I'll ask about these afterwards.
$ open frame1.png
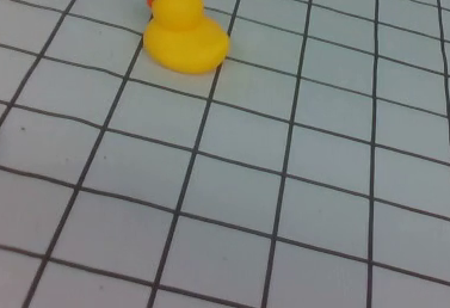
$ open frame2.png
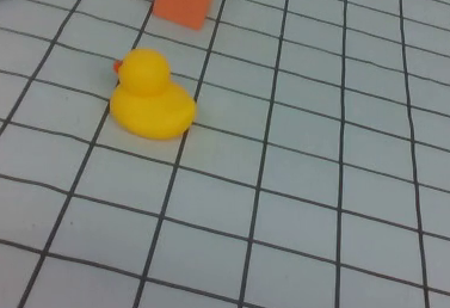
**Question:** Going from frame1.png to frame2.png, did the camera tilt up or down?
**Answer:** Up

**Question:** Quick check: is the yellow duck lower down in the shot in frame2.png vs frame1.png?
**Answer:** Yes

